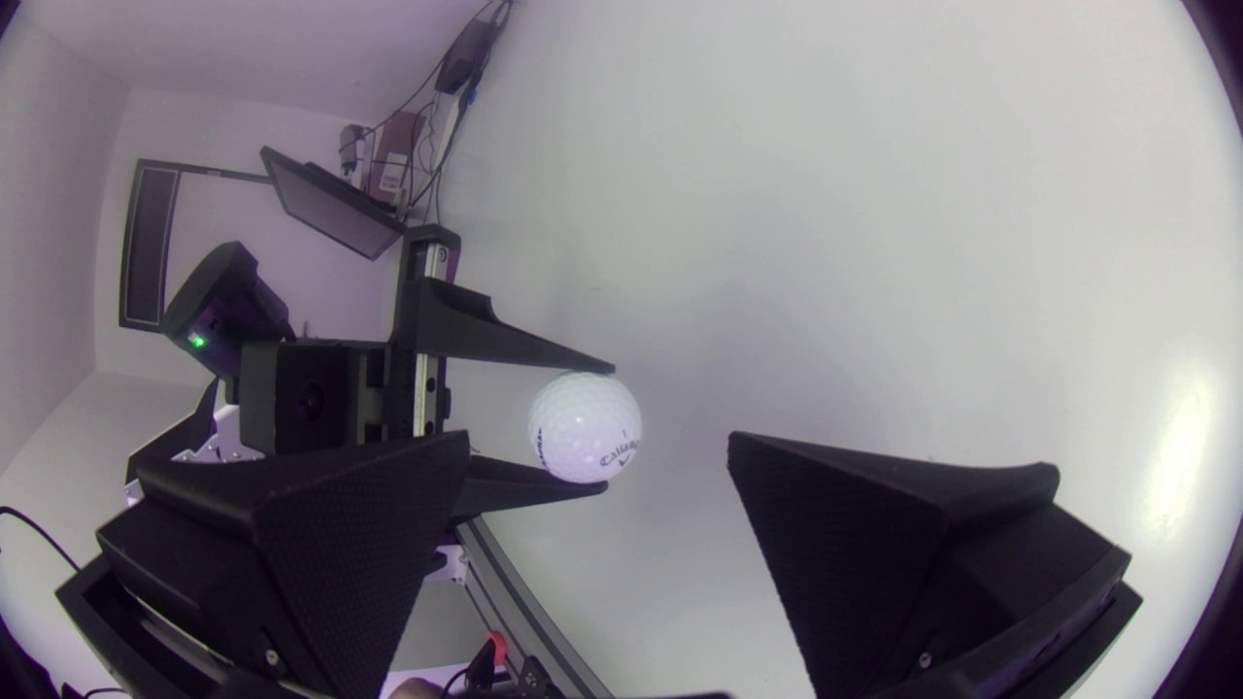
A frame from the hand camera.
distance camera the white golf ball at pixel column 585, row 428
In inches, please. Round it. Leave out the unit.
6
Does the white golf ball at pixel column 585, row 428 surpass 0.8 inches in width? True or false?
true
